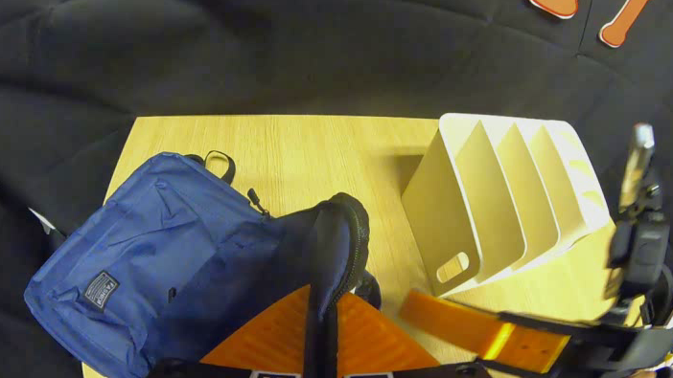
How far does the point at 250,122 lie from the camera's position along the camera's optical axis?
60.0cm

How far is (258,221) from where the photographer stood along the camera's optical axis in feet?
1.185

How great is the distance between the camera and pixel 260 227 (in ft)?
1.170

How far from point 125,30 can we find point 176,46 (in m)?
0.094

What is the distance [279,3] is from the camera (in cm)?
34.2

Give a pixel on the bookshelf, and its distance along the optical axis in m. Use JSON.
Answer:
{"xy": [510, 206], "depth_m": 0.389}

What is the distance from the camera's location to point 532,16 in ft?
1.263

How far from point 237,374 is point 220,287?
0.861ft

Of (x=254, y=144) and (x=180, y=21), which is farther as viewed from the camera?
(x=254, y=144)

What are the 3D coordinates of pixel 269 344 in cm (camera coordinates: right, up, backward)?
(-2.2, -6.2, -9.3)

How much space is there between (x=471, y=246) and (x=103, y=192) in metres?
0.783

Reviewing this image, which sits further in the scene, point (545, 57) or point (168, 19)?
point (545, 57)

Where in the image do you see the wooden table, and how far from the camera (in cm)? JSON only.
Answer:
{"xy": [298, 148], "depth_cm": 58.0}

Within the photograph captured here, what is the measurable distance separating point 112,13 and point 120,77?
153mm

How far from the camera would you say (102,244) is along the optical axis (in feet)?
0.863

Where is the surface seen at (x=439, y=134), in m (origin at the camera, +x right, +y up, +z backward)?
(0.148, 0.086, -0.413)

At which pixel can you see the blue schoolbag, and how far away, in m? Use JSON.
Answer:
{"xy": [155, 273], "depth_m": 0.281}

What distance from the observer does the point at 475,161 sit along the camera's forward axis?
1.521 ft

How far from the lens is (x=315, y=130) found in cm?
61.6

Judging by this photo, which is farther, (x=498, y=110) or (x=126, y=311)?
(x=498, y=110)
